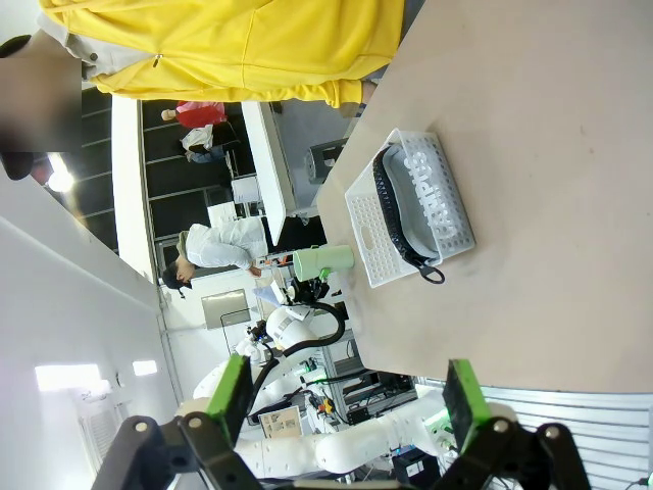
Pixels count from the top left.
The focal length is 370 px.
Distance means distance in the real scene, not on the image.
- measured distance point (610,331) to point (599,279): 6 cm
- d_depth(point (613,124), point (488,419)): 16 cm
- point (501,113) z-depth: 40 cm
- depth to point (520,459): 9 cm
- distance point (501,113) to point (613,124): 16 cm
